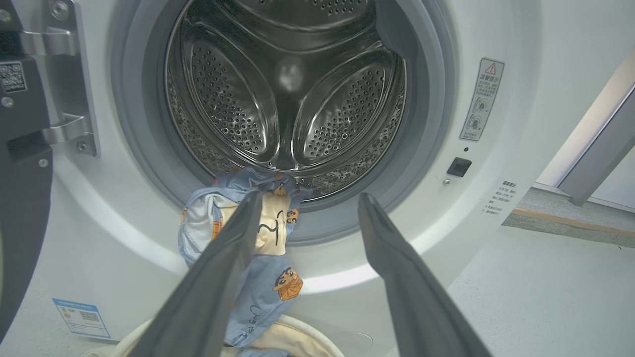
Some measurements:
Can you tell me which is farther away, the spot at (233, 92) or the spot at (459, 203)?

the spot at (233, 92)

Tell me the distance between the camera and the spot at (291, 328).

34.8 cm

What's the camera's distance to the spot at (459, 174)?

28.9 cm

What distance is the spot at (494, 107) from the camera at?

25.1 cm

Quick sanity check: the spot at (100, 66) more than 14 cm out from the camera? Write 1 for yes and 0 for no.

1

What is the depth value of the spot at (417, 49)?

22.6 cm

